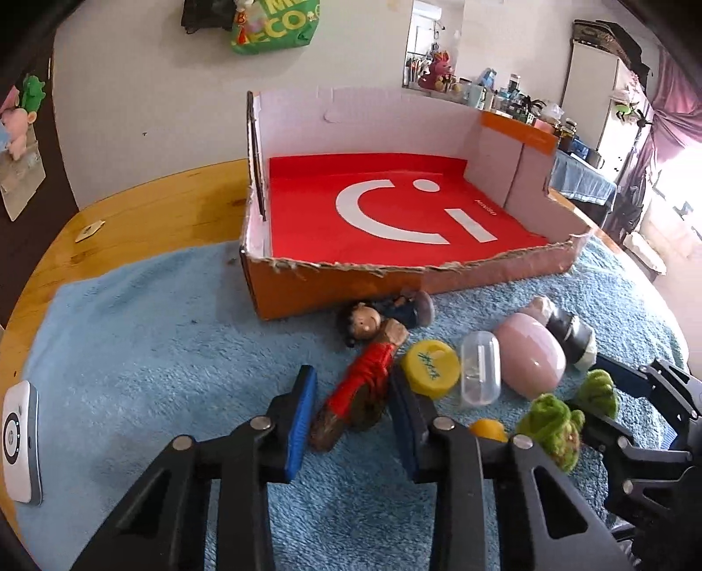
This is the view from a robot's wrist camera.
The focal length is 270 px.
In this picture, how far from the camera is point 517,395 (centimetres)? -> About 11.5 centimetres from the camera.
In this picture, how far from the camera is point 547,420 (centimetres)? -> About 7.9 centimetres from the camera.
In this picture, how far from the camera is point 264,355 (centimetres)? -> About 12.4 centimetres from the camera.
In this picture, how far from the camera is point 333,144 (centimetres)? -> About 24.3 centimetres from the camera.
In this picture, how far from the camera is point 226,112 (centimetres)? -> About 81.9 centimetres from the camera.
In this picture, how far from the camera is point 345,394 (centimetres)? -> About 10.0 centimetres from the camera.
